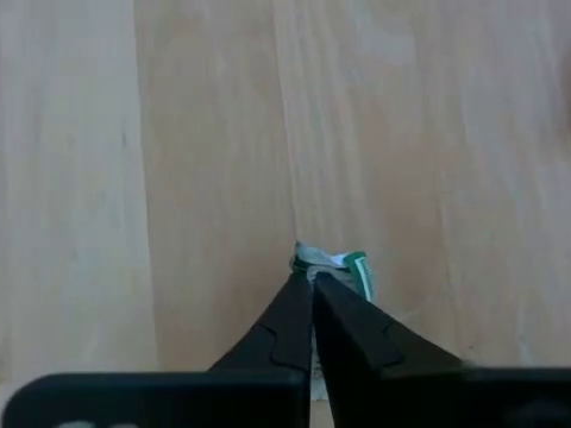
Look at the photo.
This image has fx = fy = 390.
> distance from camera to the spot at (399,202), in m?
0.127 m
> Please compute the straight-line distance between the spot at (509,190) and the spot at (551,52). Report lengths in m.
0.050 m
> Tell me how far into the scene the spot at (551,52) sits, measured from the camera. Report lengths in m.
0.133 m
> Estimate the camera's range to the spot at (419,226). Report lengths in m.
0.126 m
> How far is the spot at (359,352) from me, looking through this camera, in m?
0.065 m
